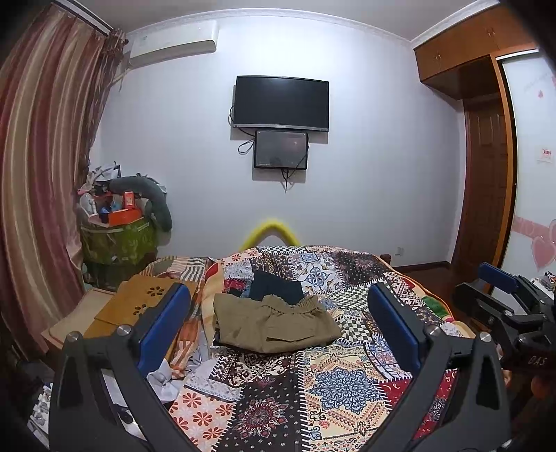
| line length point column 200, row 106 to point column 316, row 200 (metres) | 1.2 |
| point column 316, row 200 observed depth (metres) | 1.7 |
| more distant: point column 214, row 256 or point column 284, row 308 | point column 214, row 256 |
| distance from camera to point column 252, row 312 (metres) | 0.5 |
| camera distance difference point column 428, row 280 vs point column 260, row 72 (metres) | 0.3 |
